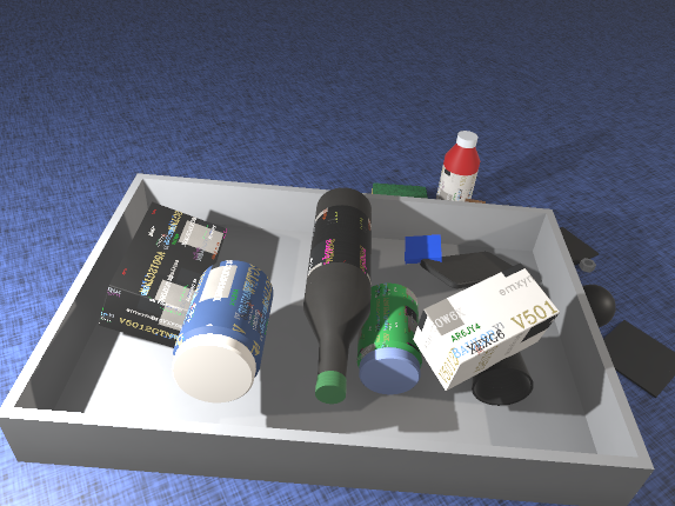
> If I'm looking through this camera, how far away is pixel 461,141, in centimetres? Round it. Tell me briefly.
87 cm.
> What's the depth of the bottle at 460,168 in this frame, in centimetres? Round it. Tell me briefly.
Estimated at 88 cm.
> Which is nearer to us in this shot, pixel 148,132 or pixel 265,353? Tell me briefly.
Pixel 265,353, it seems.
